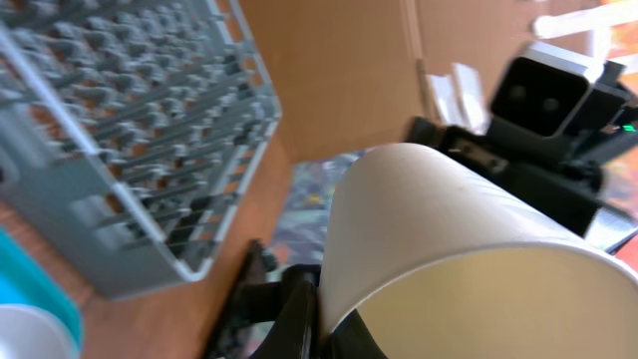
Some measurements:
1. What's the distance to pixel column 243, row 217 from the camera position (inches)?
around 25.9 in
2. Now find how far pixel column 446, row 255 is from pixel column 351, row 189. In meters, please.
around 0.058 m
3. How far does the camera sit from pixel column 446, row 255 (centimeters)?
around 6.7 cm
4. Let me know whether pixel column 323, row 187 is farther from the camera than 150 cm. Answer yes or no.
no
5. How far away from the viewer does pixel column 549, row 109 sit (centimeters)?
around 18.2 cm
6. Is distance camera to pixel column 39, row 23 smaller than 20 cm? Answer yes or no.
no
